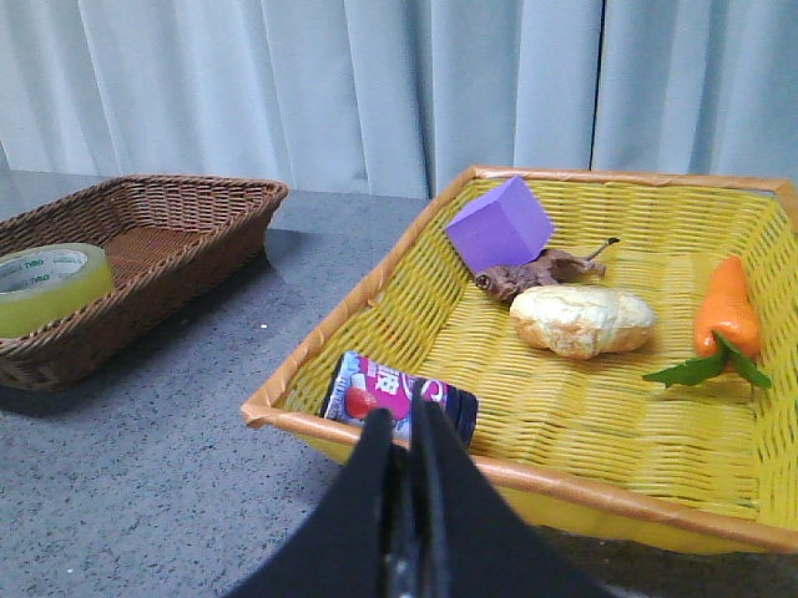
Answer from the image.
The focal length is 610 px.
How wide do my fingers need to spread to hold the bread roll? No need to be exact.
Best guess: 5 cm.
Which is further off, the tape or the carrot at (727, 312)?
The tape sits farther back.
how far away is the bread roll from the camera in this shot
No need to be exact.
Its depth is about 40 cm.
